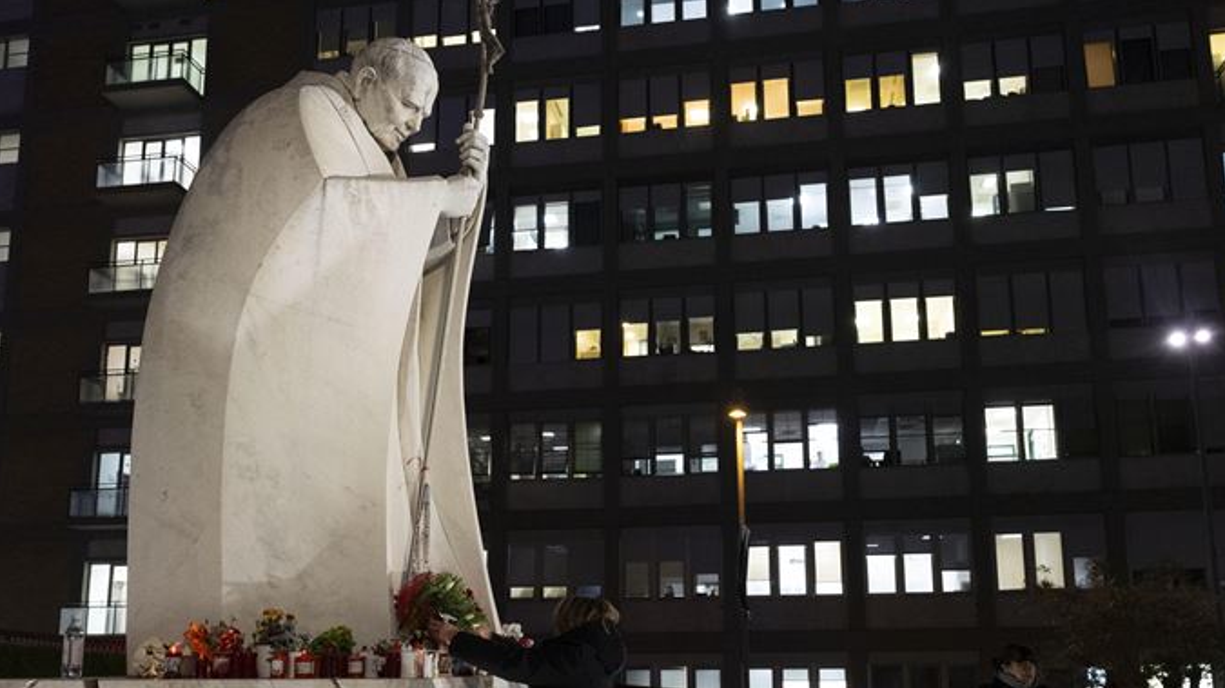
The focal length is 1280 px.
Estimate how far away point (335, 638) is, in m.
6.895
